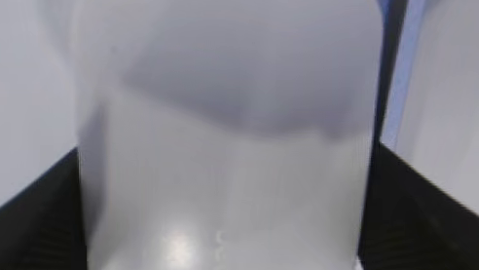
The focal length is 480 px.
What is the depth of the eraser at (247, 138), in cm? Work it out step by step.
Physical span ≈ 5.9 cm
Opposite edges: (80, 138), (371, 138)
Span in pixels = 371 − 80 = 291 px
Distance = focal length × physical span ÷ span in pixels = 480 × 5.9 ÷ 291 = 9.7 cm
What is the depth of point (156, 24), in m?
0.092
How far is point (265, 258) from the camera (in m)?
0.102
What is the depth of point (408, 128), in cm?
14.7
